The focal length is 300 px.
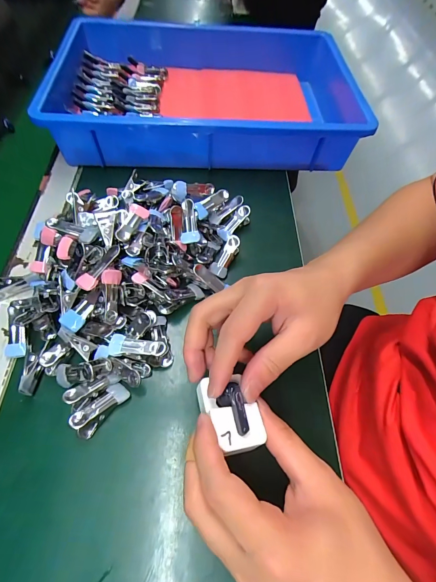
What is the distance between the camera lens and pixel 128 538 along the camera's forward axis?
8.96 inches

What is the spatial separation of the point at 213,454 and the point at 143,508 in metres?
0.114

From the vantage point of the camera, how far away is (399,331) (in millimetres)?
370

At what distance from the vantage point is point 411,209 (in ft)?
1.065

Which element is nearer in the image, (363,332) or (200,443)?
(200,443)

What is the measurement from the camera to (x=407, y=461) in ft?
0.957

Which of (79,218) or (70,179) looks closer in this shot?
(79,218)

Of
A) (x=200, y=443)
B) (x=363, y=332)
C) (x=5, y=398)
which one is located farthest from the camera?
(x=363, y=332)

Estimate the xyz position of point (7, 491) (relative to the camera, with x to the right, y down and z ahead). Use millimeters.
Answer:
(-165, 157, 237)

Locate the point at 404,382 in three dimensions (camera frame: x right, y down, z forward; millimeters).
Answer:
(204, 100, 326)

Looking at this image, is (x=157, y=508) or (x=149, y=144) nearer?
(x=157, y=508)

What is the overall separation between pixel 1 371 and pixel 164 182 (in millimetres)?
280

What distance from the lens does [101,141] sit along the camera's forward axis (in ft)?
1.258

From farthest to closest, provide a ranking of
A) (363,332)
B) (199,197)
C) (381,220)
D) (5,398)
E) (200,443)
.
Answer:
(363,332) → (199,197) → (381,220) → (5,398) → (200,443)

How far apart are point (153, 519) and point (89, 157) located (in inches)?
16.53

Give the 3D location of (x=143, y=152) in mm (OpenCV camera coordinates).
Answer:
(-103, -190, 408)

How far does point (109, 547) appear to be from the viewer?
0.737 feet

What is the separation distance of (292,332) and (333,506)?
103 mm

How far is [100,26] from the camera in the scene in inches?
19.67

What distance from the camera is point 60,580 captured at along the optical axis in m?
0.215

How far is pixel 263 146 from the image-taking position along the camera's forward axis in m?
0.397

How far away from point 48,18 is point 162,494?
0.876 metres

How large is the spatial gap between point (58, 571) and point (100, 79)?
60.8 cm
